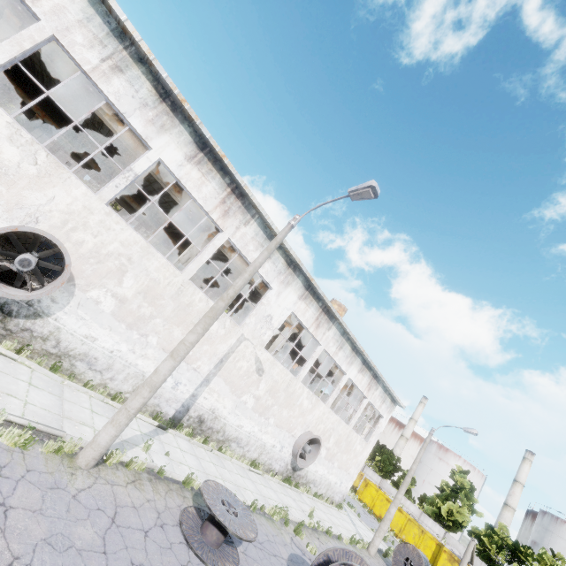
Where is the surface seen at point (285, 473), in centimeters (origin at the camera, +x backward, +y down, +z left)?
(-1839, 1238, -14)

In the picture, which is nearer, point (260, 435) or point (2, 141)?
point (2, 141)

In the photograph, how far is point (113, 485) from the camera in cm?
702

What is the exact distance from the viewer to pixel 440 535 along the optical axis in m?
34.0

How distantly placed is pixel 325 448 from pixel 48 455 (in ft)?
60.1

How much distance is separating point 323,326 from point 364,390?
8144 mm

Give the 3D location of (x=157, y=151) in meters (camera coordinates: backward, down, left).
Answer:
(-10.56, -4.90, 4.67)

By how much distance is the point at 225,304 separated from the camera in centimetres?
836

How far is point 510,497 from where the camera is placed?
176 feet

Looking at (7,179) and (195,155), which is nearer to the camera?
(7,179)

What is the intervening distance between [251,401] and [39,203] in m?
12.6

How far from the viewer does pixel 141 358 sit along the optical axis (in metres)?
11.6

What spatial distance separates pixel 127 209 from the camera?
26.2 metres

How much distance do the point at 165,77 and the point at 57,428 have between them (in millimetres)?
11421

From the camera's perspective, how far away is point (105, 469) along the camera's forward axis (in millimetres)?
7348

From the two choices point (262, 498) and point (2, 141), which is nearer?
point (2, 141)

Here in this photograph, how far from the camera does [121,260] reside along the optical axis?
1052 cm

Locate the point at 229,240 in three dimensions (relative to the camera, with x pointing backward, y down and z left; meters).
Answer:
(-13.14, -1.99, 2.48)

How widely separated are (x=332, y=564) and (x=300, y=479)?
13.3 metres

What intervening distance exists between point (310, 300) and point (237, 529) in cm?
1124

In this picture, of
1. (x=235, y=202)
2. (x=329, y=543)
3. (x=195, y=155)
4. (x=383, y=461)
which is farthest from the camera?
(x=383, y=461)

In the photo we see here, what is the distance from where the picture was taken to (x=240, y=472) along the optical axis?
46.3 feet

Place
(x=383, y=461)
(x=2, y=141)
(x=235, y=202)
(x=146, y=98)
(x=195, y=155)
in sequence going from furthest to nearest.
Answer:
1. (x=383, y=461)
2. (x=235, y=202)
3. (x=195, y=155)
4. (x=146, y=98)
5. (x=2, y=141)
